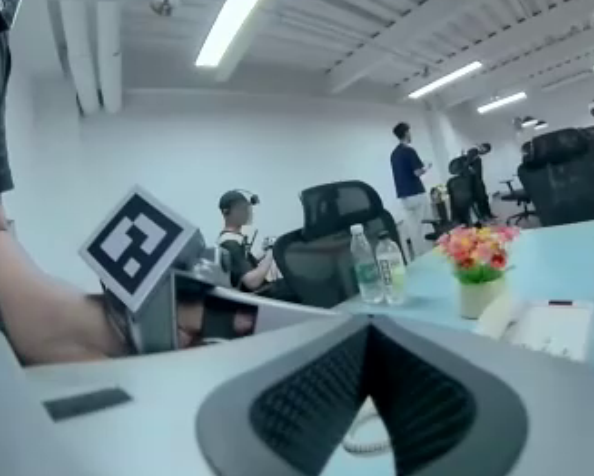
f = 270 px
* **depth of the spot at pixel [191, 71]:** 9.0 feet
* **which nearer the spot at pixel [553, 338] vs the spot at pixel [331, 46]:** the spot at pixel [553, 338]
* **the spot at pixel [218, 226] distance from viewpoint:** 9.7 feet
